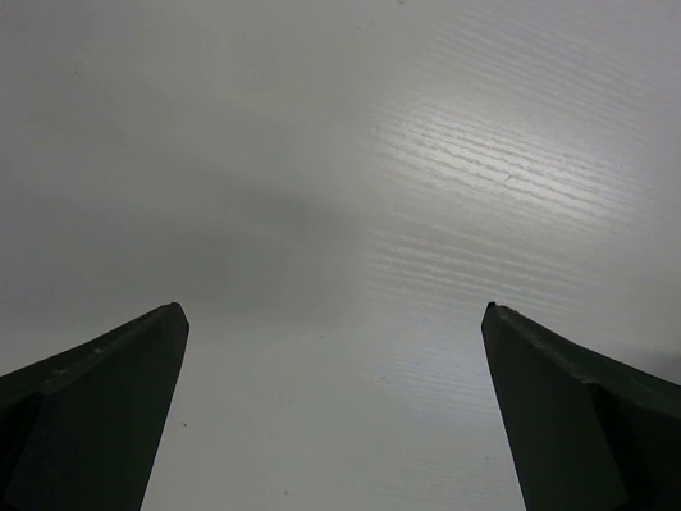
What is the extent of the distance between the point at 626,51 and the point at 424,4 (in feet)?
0.33

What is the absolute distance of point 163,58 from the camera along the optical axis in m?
0.21

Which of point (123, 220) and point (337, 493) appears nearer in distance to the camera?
point (123, 220)

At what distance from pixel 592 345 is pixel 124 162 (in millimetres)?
255

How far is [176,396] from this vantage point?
25.6cm

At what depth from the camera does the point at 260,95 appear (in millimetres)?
219

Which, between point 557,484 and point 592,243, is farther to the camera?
point 592,243

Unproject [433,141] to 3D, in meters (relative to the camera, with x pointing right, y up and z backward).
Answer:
(0.043, 0.053, -0.232)

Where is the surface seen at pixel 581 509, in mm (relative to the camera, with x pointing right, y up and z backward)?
(42, -44, -85)

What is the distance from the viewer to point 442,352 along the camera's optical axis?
26.3cm

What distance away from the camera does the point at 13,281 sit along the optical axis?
0.760 ft

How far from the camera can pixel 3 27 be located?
0.666 ft

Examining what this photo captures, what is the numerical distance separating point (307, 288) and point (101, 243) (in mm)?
97

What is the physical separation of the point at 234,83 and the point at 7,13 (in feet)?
0.30

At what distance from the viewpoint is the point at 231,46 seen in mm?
213

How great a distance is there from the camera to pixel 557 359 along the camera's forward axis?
0.10m

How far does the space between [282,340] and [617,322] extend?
18.2cm

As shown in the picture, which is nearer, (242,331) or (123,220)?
(123,220)

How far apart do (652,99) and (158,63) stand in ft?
0.75

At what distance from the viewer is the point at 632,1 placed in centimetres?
22.3

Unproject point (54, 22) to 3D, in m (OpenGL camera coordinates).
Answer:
(-0.116, 0.095, -0.204)

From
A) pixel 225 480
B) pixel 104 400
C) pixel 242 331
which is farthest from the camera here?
pixel 225 480

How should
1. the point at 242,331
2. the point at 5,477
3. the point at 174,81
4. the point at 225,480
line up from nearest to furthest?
the point at 5,477, the point at 174,81, the point at 242,331, the point at 225,480
